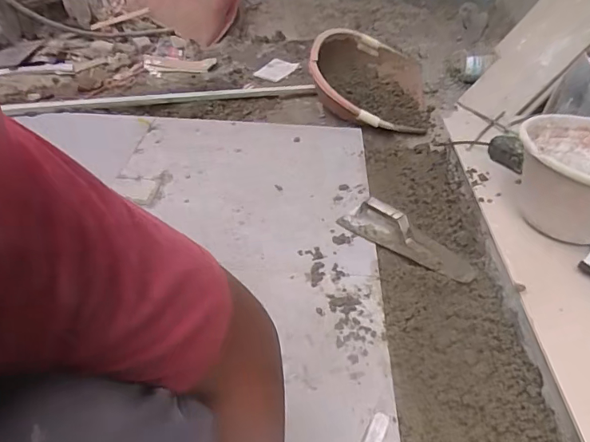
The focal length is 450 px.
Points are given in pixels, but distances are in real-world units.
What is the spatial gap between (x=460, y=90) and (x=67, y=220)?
1.682m

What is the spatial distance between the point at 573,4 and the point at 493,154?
63.8 cm

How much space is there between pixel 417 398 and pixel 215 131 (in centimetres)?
85.6

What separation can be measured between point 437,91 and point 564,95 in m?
0.695

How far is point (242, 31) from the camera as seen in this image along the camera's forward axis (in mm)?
1893

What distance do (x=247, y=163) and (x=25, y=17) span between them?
1.021 metres

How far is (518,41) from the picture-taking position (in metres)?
1.385

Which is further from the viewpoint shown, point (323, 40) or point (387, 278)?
point (323, 40)

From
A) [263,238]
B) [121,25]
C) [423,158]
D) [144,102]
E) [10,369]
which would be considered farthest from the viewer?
[121,25]

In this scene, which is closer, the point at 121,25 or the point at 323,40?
the point at 323,40

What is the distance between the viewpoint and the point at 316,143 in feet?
3.912

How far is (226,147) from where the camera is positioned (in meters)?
1.163

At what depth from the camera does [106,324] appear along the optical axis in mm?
193

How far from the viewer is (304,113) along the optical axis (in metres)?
1.463

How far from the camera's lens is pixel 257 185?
40.81 inches

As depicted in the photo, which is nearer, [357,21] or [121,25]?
[121,25]

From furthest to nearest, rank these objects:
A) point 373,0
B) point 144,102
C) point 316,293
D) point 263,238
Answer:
point 373,0 → point 144,102 → point 263,238 → point 316,293

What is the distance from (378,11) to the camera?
1970mm

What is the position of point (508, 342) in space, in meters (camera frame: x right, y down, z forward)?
(0.344, 0.196, 0.705)

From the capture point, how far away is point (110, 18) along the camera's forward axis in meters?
1.581

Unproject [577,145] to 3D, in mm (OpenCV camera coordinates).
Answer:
(541, -144, 830)

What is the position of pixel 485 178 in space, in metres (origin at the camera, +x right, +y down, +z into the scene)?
(0.399, -0.089, 0.919)

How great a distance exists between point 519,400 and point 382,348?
0.682 ft
